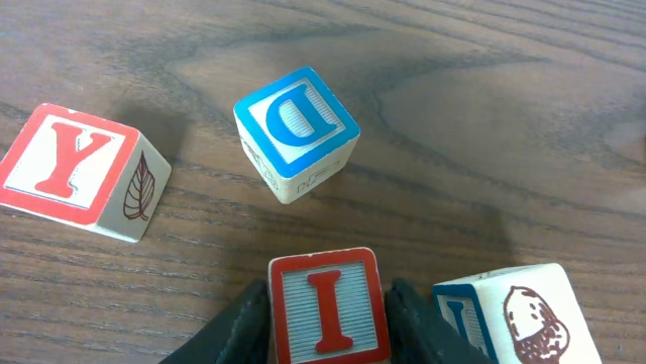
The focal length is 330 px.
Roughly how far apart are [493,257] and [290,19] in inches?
5.20

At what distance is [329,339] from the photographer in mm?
81

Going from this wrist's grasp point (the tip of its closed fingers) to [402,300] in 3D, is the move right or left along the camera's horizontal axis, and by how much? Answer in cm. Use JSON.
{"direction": "right", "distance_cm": 1.9}

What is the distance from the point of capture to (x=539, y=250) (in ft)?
0.422

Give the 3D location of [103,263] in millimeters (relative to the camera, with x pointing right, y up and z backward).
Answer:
(-73, -27, -107)

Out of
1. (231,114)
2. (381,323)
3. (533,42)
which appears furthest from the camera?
(533,42)

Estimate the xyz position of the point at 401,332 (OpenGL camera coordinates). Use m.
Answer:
(0.018, -0.036, -0.078)

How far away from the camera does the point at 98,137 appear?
0.090 metres

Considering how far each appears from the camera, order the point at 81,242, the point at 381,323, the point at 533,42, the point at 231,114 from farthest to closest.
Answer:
the point at 533,42
the point at 231,114
the point at 81,242
the point at 381,323

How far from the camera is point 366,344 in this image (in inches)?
3.25

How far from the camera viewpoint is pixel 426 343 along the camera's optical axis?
0.061 meters

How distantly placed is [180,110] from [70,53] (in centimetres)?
5.1

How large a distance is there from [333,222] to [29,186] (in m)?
0.089

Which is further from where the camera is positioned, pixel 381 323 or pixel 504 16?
pixel 504 16

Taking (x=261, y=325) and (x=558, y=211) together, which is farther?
(x=558, y=211)

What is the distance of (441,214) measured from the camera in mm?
128

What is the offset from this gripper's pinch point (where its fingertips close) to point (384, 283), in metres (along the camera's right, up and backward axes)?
(0.022, -0.002, -0.022)

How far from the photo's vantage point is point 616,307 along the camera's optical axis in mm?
125

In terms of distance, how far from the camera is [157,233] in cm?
11.3

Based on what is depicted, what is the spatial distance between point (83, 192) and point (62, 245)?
0.121 ft

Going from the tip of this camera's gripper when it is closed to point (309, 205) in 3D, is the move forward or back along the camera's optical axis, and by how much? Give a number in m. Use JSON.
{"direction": "forward", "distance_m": 0.027}

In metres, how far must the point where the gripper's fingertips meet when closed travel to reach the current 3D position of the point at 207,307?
0.041

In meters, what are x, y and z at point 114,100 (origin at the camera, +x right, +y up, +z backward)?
(-0.081, 0.031, -0.125)

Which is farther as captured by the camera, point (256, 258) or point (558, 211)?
point (558, 211)

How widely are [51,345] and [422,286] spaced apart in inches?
4.73

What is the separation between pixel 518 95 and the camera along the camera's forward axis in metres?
0.152

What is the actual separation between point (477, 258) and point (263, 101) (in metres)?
0.097
